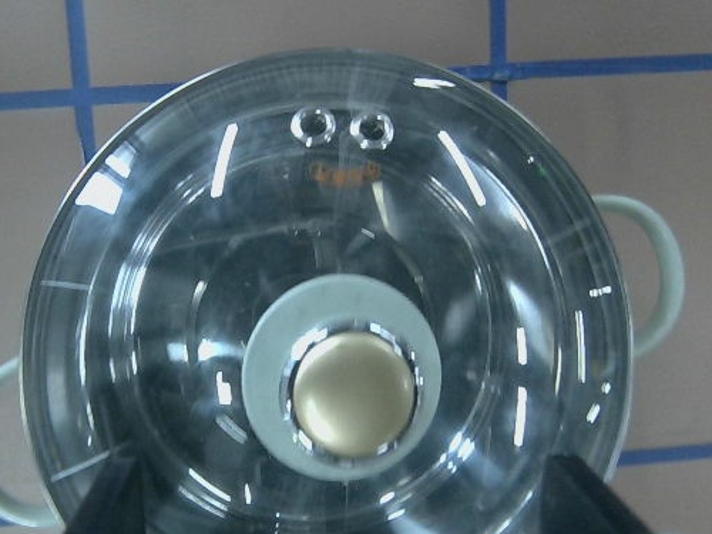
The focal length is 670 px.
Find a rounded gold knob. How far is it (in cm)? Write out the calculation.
Pixel: (355, 389)
Edge pixels: (309, 349), (396, 437)
Size in pixels = sqrt((396 - 309)^2 + (437 - 349)^2) = 124 px
Actual size: about 3.8 cm
Distance from the camera = focal length * actual size / size in pixels = 670 * 3.8 / 124 = 20.5 cm
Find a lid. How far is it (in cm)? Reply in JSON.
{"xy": [326, 286], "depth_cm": 21.1}
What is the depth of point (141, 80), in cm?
38.0
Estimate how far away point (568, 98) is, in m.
0.397
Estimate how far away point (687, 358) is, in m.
0.416
